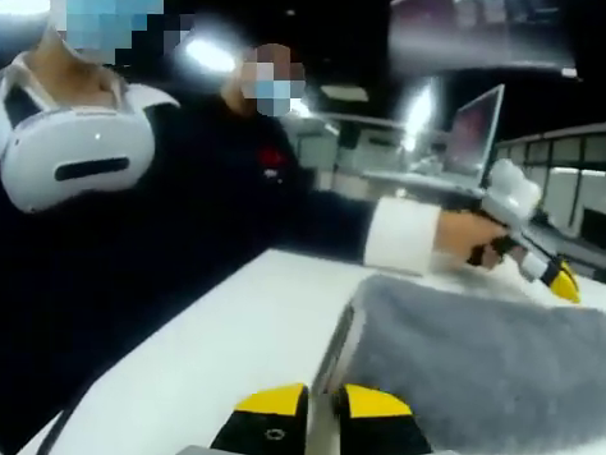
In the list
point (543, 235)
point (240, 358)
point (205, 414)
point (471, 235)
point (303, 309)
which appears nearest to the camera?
point (205, 414)

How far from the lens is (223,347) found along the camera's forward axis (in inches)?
6.73

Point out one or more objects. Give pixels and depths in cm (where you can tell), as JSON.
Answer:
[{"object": "open laptop", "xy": [472, 129], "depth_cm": 54.8}, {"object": "white headset", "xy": [81, 155]}, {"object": "towel", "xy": [503, 359]}, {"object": "person", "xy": [132, 263]}]

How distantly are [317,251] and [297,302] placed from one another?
0.440 ft

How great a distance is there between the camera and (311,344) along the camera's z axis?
18.5cm

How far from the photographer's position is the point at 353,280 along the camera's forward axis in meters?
0.30

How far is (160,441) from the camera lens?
0.288 ft

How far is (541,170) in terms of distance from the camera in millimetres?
3318

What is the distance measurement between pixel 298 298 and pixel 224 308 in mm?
72

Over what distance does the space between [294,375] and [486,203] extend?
0.30m

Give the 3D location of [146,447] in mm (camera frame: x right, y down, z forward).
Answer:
(-79, 102, 81)

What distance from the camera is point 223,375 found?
14.4cm

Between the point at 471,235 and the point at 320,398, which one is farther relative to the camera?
the point at 471,235

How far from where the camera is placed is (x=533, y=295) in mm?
296

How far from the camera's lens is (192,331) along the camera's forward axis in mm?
182

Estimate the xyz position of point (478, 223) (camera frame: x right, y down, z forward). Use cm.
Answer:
(21.9, -1.2, 29.0)

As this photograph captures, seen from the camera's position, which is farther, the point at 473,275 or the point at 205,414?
the point at 473,275

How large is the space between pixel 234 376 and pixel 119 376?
0.08 metres
